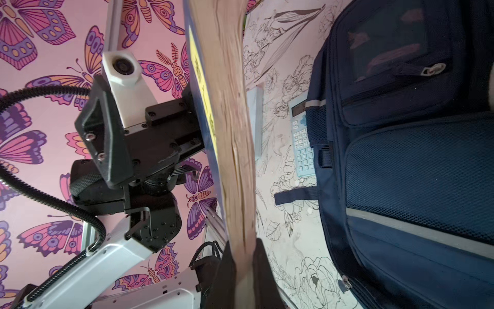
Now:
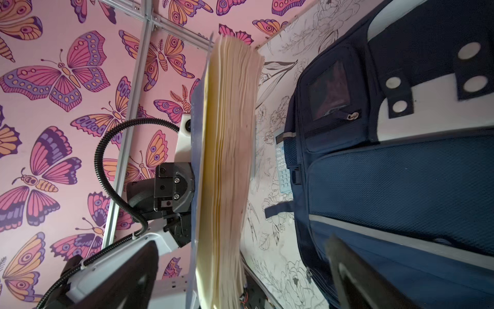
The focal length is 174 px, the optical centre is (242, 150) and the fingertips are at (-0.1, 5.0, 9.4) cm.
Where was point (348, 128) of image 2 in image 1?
[424, 88]
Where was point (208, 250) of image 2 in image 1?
out of view
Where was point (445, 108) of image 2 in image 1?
out of view
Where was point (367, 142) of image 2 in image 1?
[462, 107]
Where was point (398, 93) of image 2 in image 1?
out of view
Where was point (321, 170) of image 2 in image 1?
[370, 149]
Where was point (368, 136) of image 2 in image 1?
[466, 98]
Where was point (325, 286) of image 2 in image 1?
[372, 304]
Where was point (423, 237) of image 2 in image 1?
out of view
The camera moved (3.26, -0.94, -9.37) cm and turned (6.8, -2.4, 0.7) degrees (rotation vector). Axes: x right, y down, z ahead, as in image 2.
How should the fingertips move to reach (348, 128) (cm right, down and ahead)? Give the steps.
In image 1: (424, 88)
Lens distortion: small
With the camera's turn undone = (424, 88) rotated by (-6.8, 2.4, -0.7) degrees = (432, 106)
Shift in x = 432 - 348 = 84 px
Pixels from centre = 432 - 242 = 190 px
Depth = (focal length * move right - pixels from centre * move ahead) / shift = (174 * 3.26 - 190 * (-9.37)) / 84 = (567.24 - (-1780.3)) / 84 = 2347.54 / 84 = 27.9 cm
Right of the camera: about 17.0 cm
Down from the camera: about -3.3 cm
Offset = (right, down, depth) - fingertips = (17.0, -3.3, 27.9) - (-0.1, 5.0, 9.4) = (17.1, -8.3, 18.5) cm
Is that point where the fingertips would close? no
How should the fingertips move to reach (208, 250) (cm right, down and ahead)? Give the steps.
In image 1: out of view, so can't triangulate
Depth: about 12.0 cm
Right of the camera: about -2.3 cm
Down from the camera: about 6.5 cm
Offset = (right, down, depth) - fingertips = (-2.3, 6.5, 12.0) - (-0.1, 5.0, 9.4) = (-2.2, 1.5, 2.6) cm
Is that point where the fingertips would close? no
